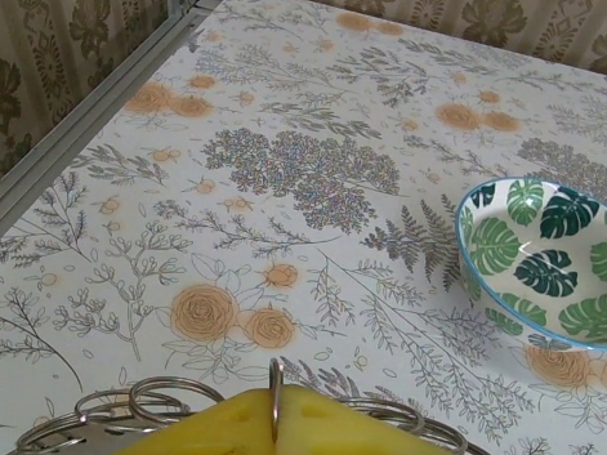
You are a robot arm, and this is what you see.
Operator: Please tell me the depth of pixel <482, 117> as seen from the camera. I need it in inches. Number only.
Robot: 18.8
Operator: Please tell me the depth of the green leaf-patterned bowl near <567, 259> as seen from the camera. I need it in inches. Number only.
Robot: 13.5
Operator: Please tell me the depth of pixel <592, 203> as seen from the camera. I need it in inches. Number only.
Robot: 13.0
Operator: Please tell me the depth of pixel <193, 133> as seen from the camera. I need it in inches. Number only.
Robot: 16.0
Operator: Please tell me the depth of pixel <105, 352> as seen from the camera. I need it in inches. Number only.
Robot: 10.7
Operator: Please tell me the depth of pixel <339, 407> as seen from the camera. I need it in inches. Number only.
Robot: 3.2
